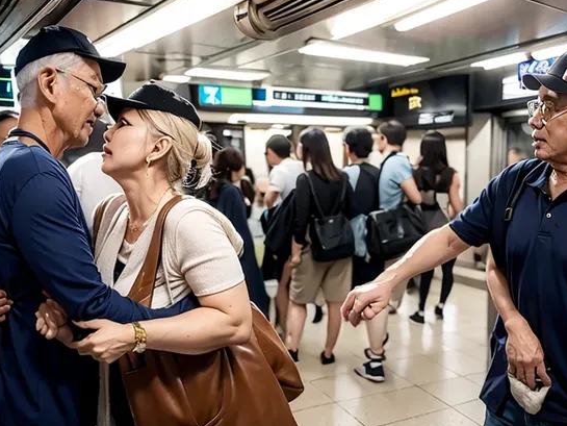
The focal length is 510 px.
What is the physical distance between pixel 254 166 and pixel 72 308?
235 inches

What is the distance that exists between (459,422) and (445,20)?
2.69 meters

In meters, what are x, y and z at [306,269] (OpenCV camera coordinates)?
(0.17, 0.41, 3.74)

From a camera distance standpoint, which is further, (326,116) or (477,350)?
(326,116)

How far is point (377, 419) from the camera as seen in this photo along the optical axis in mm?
3013

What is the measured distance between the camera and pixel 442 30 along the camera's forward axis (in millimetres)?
3920

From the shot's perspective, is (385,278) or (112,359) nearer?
(112,359)

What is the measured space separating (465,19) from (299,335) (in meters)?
2.61

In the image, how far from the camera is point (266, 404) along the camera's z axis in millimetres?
1336

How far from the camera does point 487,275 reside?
1716 mm

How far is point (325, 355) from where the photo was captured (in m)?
3.90

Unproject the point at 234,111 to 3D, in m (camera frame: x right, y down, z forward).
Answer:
(-0.62, -1.29, 6.58)

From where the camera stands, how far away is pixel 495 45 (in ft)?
14.4

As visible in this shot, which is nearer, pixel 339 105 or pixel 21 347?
pixel 21 347

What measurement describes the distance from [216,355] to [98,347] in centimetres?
31

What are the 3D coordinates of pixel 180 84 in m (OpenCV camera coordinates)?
(-1.25, -1.56, 6.31)

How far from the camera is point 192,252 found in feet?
4.11

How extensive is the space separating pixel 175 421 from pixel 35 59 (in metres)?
1.03

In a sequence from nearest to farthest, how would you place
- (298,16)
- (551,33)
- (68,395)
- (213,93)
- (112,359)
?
(112,359), (68,395), (298,16), (551,33), (213,93)

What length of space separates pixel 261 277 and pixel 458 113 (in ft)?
11.9

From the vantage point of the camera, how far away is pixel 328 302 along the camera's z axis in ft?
12.5

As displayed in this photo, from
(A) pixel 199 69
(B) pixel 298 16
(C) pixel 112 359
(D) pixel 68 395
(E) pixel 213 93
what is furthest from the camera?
(E) pixel 213 93

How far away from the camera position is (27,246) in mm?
1221
